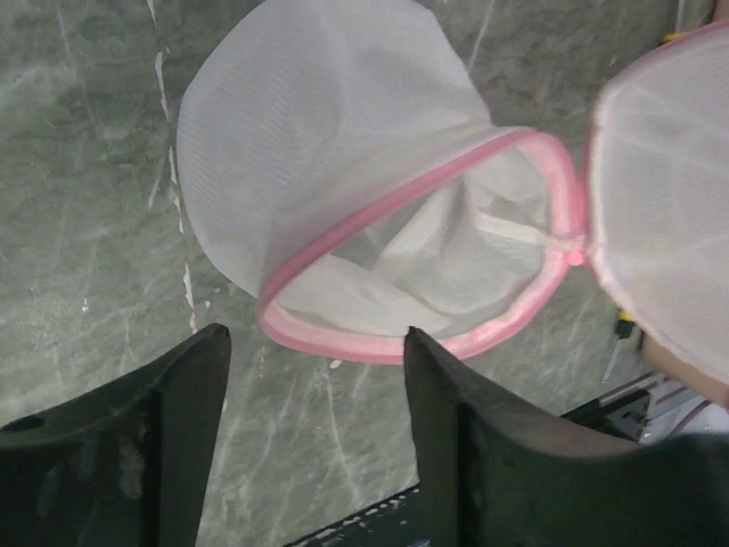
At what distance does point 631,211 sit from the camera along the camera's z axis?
0.770 feet

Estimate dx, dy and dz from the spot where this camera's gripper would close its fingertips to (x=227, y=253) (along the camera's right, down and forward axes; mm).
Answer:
(-56, -29, 103)

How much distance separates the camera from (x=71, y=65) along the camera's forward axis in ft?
0.640

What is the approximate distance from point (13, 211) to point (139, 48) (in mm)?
88

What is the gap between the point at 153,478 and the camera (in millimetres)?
84

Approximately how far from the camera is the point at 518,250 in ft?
0.819

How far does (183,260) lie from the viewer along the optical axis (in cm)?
24.4

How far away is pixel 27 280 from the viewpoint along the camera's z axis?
0.209 metres

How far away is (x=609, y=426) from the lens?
1.687ft

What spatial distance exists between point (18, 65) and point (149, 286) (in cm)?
10.8

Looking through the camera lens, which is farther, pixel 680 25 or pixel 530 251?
pixel 680 25

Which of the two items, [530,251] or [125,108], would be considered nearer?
[125,108]

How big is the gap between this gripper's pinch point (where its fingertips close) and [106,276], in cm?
13.4

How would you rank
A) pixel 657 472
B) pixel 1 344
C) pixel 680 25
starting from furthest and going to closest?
pixel 680 25, pixel 1 344, pixel 657 472

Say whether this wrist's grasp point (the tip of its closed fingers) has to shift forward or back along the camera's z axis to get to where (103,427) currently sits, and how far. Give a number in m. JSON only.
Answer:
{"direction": "back", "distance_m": 0.078}

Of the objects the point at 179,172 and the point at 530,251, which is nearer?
the point at 179,172

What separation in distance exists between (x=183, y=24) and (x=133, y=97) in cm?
3.9

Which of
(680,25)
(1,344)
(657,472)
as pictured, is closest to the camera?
(657,472)

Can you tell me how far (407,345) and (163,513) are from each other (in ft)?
0.243

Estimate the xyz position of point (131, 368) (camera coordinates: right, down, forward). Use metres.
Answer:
(-0.120, 0.049, 0.246)

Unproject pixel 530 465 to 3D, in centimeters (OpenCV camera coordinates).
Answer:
(1.8, 2.1, 5.4)

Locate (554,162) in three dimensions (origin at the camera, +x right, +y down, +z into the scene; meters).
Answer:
(0.085, -0.050, 0.225)

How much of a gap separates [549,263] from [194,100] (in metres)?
0.192

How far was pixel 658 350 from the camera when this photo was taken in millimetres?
499

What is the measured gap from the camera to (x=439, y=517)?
98 millimetres

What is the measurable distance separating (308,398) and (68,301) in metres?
0.153

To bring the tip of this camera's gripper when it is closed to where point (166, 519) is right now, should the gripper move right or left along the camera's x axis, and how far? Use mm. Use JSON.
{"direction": "left", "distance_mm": 23}
